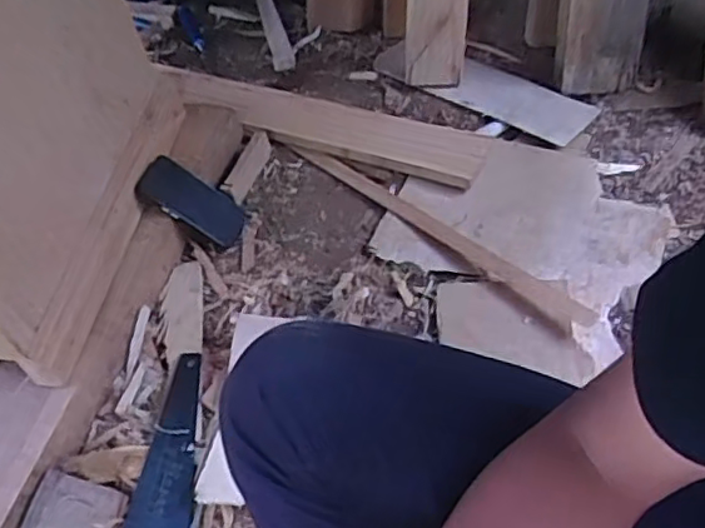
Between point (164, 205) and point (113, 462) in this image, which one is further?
point (164, 205)

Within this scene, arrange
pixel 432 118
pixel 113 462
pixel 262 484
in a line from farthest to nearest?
pixel 432 118, pixel 113 462, pixel 262 484

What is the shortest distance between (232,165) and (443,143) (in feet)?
1.042

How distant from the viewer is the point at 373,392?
436 millimetres

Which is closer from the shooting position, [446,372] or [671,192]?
[446,372]

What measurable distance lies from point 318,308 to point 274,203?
0.210 m

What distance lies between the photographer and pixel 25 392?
852mm

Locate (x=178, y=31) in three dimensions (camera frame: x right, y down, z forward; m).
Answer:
(-0.330, -0.441, 1.402)

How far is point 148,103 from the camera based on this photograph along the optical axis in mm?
1021

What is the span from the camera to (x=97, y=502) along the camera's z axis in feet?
2.559

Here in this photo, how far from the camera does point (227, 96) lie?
1218 mm

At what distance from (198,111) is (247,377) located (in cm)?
75.1

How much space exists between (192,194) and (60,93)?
0.802 feet

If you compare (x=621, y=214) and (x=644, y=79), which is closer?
(x=621, y=214)

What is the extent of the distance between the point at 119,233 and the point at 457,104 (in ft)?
1.867

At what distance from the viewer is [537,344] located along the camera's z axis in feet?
2.907

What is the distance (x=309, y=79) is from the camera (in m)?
1.260

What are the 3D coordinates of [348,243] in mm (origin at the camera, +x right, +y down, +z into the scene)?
(-5, -29, 1023)

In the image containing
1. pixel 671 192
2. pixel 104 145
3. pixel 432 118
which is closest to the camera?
pixel 104 145

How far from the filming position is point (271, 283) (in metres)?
0.989

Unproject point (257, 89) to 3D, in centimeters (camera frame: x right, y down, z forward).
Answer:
(-16.0, -29.3, 123.7)

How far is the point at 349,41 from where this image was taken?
1.292 m

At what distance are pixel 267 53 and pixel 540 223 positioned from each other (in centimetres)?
63.3
